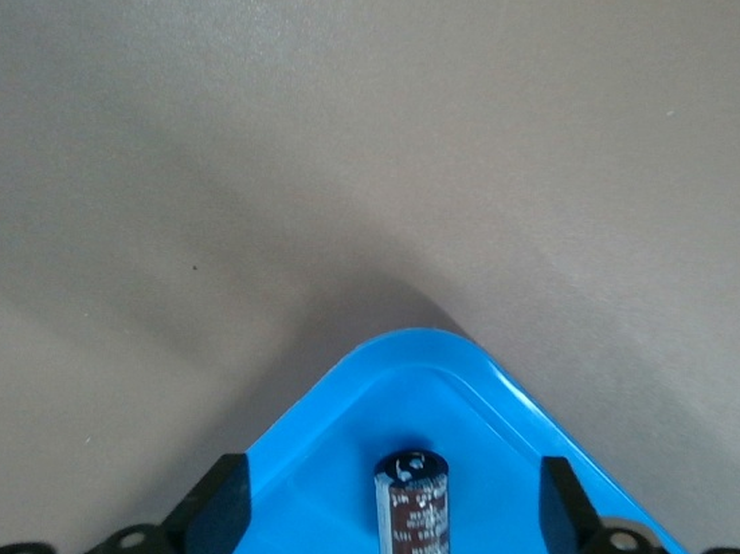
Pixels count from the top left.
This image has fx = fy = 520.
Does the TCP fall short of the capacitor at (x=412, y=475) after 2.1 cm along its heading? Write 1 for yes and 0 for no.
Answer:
1
